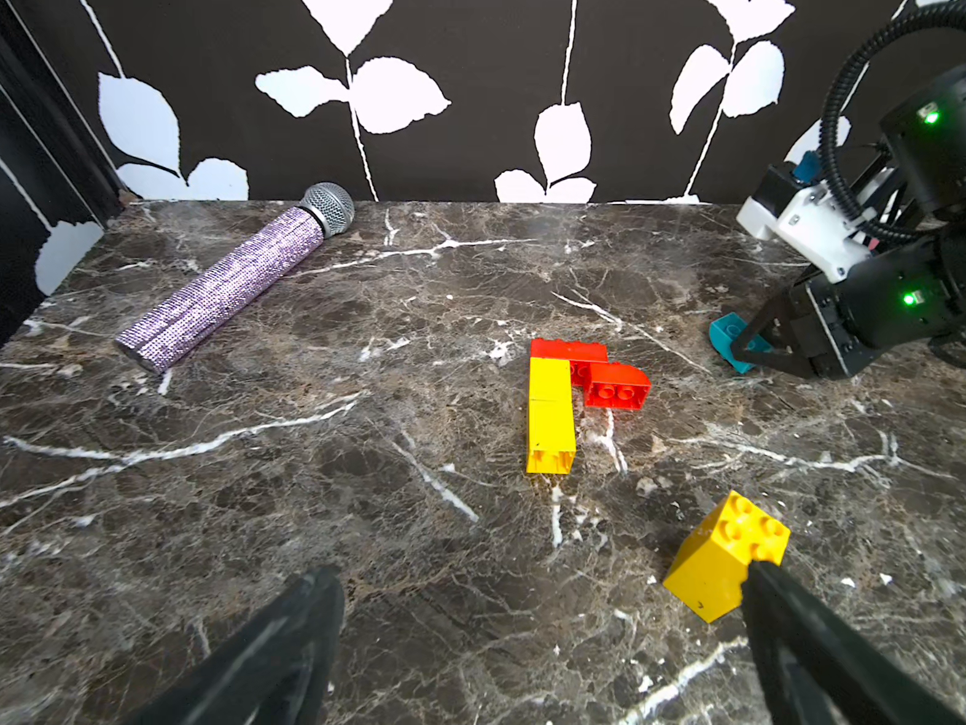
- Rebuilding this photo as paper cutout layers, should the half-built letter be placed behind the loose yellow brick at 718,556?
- yes
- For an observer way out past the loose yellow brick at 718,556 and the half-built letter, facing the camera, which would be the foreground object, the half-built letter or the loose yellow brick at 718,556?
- the half-built letter
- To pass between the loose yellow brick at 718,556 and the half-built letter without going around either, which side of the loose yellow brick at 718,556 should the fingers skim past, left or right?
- left
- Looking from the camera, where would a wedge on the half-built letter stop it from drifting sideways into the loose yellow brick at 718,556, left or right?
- right
